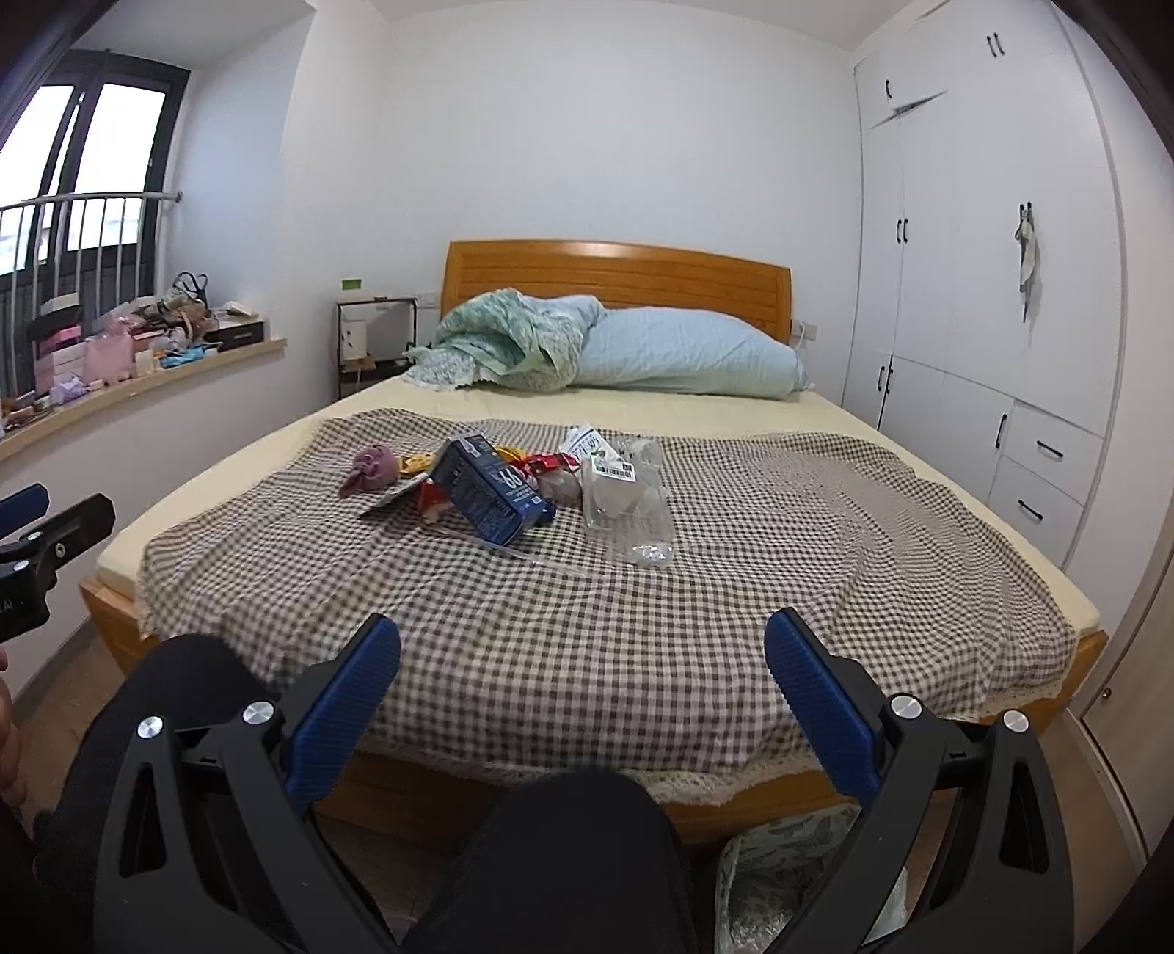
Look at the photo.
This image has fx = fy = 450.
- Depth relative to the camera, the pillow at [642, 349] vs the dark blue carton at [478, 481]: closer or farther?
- Farther.
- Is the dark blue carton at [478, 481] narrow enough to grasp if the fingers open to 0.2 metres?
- Yes.
